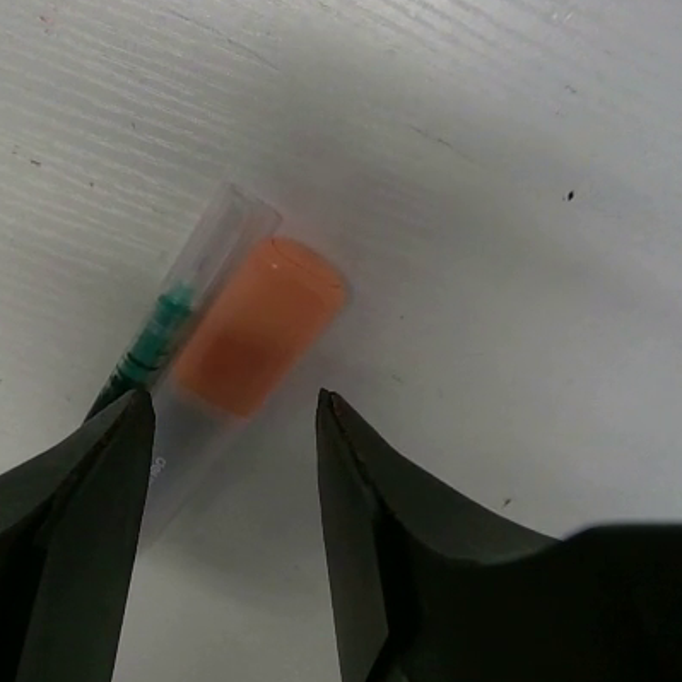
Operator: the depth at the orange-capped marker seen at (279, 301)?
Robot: Its depth is about 0.157 m.
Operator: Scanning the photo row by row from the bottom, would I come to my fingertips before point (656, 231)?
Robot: Yes.
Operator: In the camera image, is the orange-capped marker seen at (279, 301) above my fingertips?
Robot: Yes.
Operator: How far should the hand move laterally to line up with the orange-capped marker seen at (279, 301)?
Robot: Just about 0.010 m right.
